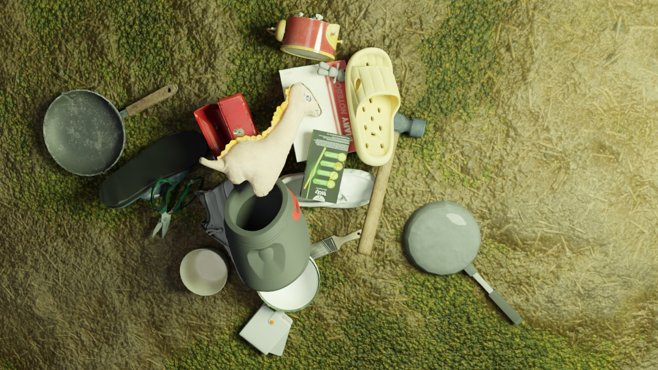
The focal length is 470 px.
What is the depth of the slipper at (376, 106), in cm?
99.0
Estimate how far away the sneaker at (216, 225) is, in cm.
110.9
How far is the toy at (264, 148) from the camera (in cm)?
96.3
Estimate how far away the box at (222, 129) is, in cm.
104.5
